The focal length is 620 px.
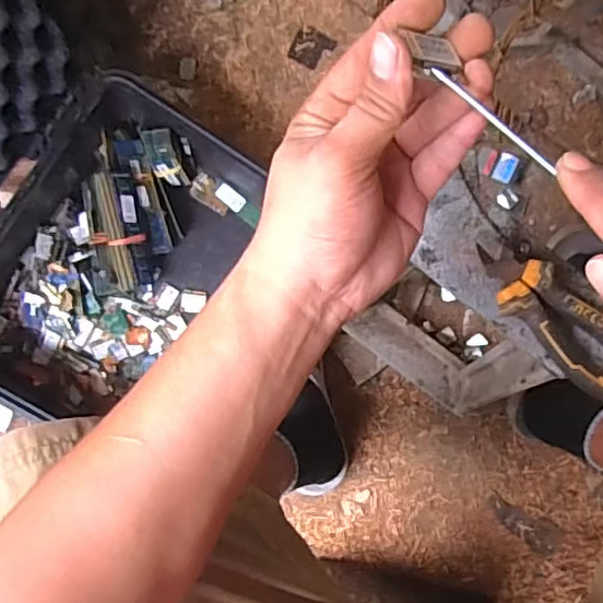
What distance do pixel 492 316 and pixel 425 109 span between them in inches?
7.89

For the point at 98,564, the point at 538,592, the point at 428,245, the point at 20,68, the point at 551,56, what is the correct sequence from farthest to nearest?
the point at 551,56, the point at 538,592, the point at 20,68, the point at 428,245, the point at 98,564

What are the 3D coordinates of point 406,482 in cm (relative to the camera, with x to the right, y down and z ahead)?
(14.3, 24.3, 79.1)

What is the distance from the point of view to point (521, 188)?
808 mm

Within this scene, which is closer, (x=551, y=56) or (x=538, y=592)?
(x=538, y=592)

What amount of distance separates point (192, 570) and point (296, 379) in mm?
102

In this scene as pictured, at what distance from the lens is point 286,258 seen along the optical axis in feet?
0.896

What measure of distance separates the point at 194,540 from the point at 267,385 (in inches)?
3.09

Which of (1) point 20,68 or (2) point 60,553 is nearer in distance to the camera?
(2) point 60,553

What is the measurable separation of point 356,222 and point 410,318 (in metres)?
0.556

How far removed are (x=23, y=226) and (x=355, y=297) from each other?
0.572m

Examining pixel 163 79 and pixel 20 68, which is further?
pixel 163 79

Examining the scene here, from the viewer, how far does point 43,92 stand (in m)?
0.694

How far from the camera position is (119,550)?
0.261 metres

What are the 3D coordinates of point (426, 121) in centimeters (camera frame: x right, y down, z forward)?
(5.9, -8.1, 29.1)

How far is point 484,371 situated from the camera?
630mm

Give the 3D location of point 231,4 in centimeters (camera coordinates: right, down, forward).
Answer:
(-8.1, -36.8, 85.1)

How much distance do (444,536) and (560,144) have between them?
0.546 m

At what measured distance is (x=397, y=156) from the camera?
0.300 meters

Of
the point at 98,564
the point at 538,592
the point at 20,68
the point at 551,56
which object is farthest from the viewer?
the point at 551,56

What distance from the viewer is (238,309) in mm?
280

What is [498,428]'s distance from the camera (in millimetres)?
784

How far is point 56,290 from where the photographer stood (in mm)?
765
